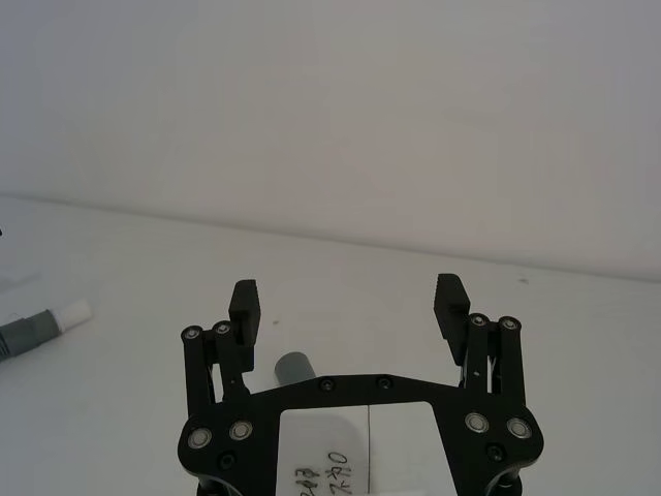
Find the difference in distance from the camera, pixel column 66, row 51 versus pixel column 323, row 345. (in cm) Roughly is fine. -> 6
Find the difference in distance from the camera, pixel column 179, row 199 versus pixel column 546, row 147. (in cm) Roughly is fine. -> 12
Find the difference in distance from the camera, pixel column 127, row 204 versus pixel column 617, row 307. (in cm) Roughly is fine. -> 11
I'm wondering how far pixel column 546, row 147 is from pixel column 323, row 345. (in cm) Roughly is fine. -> 28
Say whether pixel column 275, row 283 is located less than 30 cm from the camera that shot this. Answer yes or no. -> no
